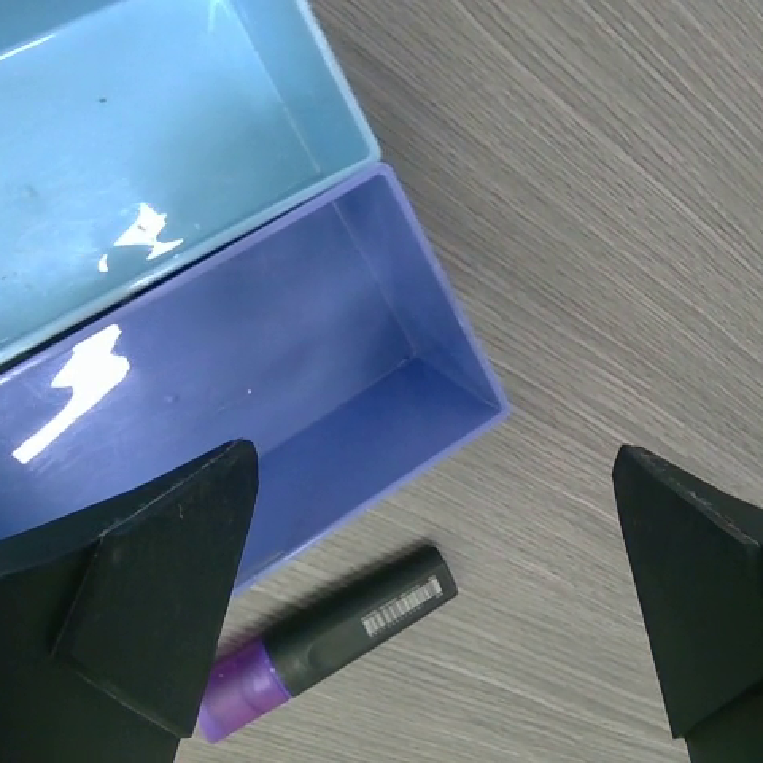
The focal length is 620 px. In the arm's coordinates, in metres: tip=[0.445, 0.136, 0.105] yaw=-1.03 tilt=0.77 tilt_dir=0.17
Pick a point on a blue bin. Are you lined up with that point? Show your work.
Blue bin: pixel (113, 139)
Spot straight below the gripper: (365, 397)
Offset right in the picture: about -0.074 m
Offset up in the picture: about 0.082 m
Picture right, in the arm's axes = (cos(yaw), sin(yaw)) = (cos(-1.03), sin(-1.03)) = (0.515, -0.857)
Picture up, in the arm's axes = (-sin(yaw), cos(yaw)) = (0.857, 0.515)
Move = offset right * picture right + offset up * picture up = -0.074 * (0.515, -0.857) + 0.082 * (0.857, 0.515) = (0.032, 0.106) m
New position = tip + move = (0.445, 0.136) + (0.032, 0.106) = (0.477, 0.242) m
Length of the move = sqrt(0.032^2 + 0.106^2) = 0.111 m
Lined up (within 0.02 m)? 0.111 >= 0.02, so no
